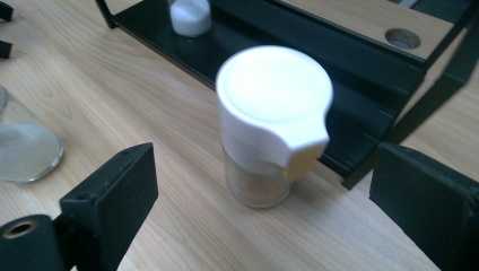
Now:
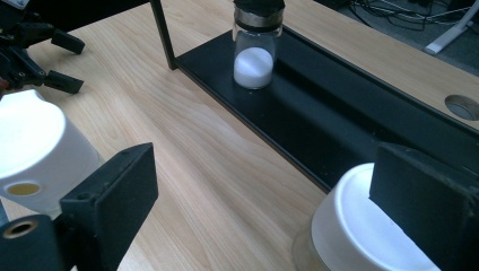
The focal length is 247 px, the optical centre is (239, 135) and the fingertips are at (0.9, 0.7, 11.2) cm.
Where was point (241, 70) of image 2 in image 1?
[177, 18]
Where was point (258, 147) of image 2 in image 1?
[198, 90]
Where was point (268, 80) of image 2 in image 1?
[207, 27]
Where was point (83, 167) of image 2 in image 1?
out of view
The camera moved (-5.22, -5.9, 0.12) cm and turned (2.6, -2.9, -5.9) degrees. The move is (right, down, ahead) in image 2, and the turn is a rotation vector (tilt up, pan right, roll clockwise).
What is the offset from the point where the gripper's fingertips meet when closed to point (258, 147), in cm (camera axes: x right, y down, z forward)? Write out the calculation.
Match in image 1: (198, 90)
Lens distortion: small
Without the rotation = (198, 90) rotated by (-2.6, 2.9, 5.9) degrees = (215, 98)
Parallax in y = 98 - 147 = -49 px
Pixels from centre = 98 - 135 = -37 px
Depth = (focal length × move down - pixels from centre × move ahead) / parallax = (247 × (-5.9) - (-37) × 0.12) / (-49) = (-1457.3 - (-4.44)) / (-49) = -1452.86 / (-49) = 29.7 cm
Right of the camera = (x - centre x) × depth / focal length = (258 - 239) × 29.7 / 247 = 2.3 cm
Down from the camera = (y - centre y) × depth / focal length = (147 - 135) × 29.7 / 247 = 1.4 cm
From the fingertips = (right, down, depth) - fingertips = (2.3, 1.4, 29.7) - (0.9, 0.7, 11.2) = (1.4, 0.7, 18.5) cm
Between the fingers? no
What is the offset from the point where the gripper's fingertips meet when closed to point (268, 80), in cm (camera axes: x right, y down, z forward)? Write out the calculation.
Match in image 1: (207, 27)
Lens distortion: small
Without the rotation = (207, 27) rotated by (-2.6, 2.9, 5.9) degrees = (231, 38)
Parallax in y = 38 - 80 = -42 px
Pixels from centre = 38 - 135 = -97 px
Depth = (focal length × move down - pixels from centre × move ahead) / parallax = (247 × (-5.9) - (-97) × 0.12) / (-42) = (-1457.3 - (-11.64)) / (-42) = -1445.66 / (-42) = 34.4 cm
Right of the camera = (x - centre x) × depth / focal length = (268 - 239) × 34.4 / 247 = 4.0 cm
Down from the camera = (y - centre y) × depth / focal length = (80 - 135) × 34.4 / 247 = -7.7 cm
From the fingertips = (right, down, depth) - fingertips = (4.0, -7.7, 34.4) - (0.9, 0.7, 11.2) = (3.1, -8.4, 23.2) cm
Between the fingers? no
